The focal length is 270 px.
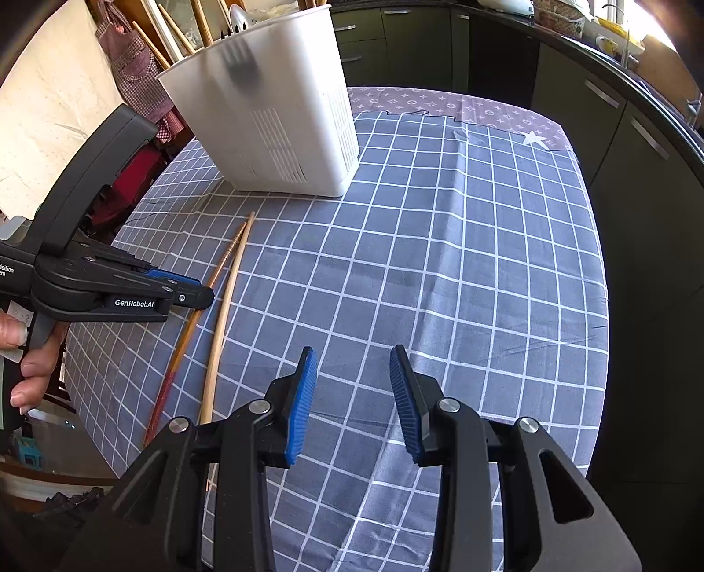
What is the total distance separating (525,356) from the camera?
14.1cm

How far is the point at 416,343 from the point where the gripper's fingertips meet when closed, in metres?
0.050

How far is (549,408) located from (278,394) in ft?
0.520

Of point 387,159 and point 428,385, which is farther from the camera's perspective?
point 387,159

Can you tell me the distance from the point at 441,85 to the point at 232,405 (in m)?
1.950

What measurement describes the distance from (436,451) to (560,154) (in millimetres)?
328

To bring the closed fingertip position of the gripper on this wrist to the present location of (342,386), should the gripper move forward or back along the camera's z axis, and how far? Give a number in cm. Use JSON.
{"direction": "forward", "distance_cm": 2.8}

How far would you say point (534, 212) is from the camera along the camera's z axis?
0.184 m

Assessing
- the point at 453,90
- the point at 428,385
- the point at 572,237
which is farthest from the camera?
the point at 453,90

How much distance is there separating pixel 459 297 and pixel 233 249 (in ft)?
0.618

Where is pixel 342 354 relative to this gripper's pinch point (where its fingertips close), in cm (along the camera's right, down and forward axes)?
(-0.5, 0.4, 3.7)

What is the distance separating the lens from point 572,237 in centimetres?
16.7

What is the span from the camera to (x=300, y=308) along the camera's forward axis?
186mm

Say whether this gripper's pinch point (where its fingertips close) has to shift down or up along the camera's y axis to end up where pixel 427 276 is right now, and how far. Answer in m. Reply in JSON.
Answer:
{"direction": "up", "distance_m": 0.045}

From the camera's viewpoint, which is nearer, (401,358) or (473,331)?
(401,358)

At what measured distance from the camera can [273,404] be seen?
0.080 m

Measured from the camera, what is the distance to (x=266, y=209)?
237mm

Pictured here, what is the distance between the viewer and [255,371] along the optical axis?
172 mm

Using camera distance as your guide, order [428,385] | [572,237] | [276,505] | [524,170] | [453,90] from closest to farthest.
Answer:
[428,385]
[276,505]
[572,237]
[524,170]
[453,90]

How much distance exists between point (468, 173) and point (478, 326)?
142 millimetres

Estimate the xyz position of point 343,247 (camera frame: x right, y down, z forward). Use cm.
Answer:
(-0.4, -3.2, 20.1)

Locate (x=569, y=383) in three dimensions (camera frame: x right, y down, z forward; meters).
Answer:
(0.143, 0.061, 0.126)

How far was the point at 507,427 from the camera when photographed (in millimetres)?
68

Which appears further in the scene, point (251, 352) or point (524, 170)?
point (524, 170)

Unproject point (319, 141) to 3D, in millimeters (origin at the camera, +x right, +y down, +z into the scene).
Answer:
(-21, -103, 167)

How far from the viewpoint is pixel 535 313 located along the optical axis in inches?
5.95

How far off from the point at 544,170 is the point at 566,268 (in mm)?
117
